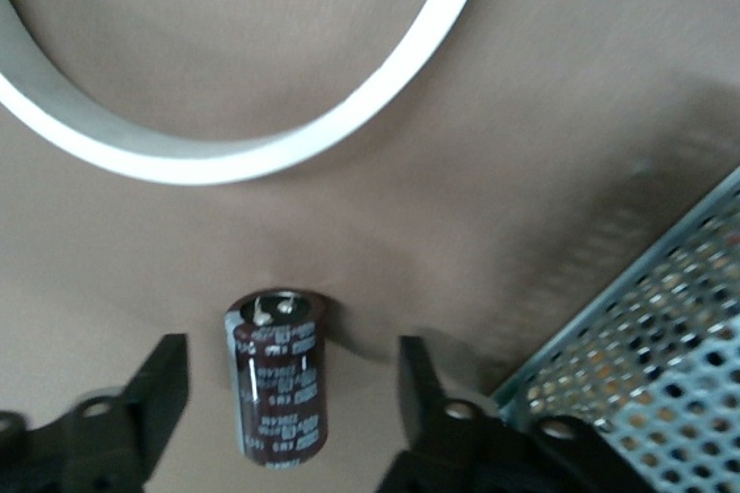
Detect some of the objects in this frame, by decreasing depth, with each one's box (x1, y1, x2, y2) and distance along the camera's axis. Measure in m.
1. brown cylindrical capacitor: [225, 289, 327, 469]; 0.146 m
2. perforated metal basket: [496, 170, 740, 493]; 0.115 m

